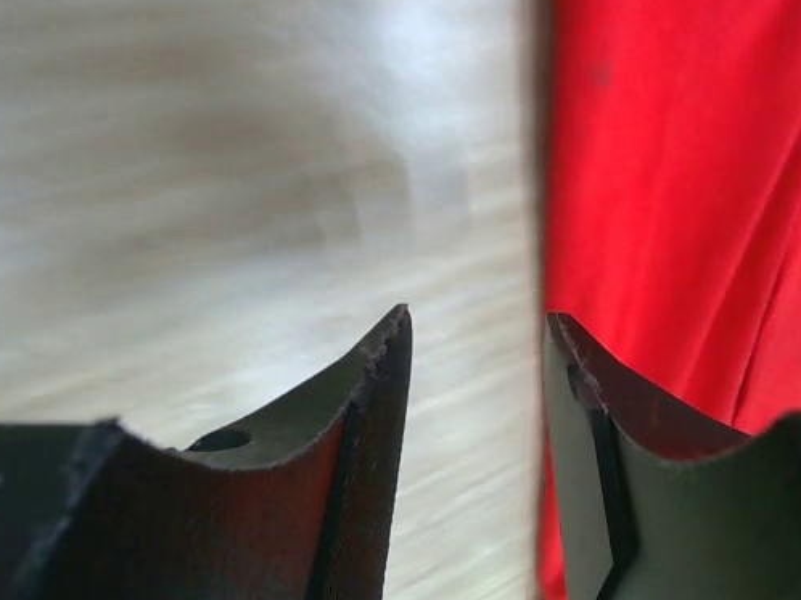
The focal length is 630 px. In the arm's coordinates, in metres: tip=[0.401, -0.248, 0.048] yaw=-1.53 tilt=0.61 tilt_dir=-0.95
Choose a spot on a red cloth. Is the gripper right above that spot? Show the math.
Red cloth: pixel (780, 23)
Where the gripper would land: (419, 252)
Offset right in the picture ≈ 0.114 m
Offset up in the picture ≈ 0.051 m
Picture right, in the arm's axes = (cos(yaw), sin(yaw)) = (cos(-1.53), sin(-1.53)) = (0.041, -0.999)
Picture up, in the arm's axes = (-sin(yaw), cos(yaw)) = (0.999, 0.041)
Move = offset right * picture right + offset up * picture up = 0.114 * (0.041, -0.999) + 0.051 * (0.999, 0.041) = (0.056, -0.112) m
New position = tip + move = (0.401, -0.248) + (0.056, -0.112) = (0.457, -0.360) m
Distance to move = sqrt(0.056^2 + (-0.112)^2) = 0.125 m
Lined up (within 0.02 m)? 0.125 >= 0.02, so no
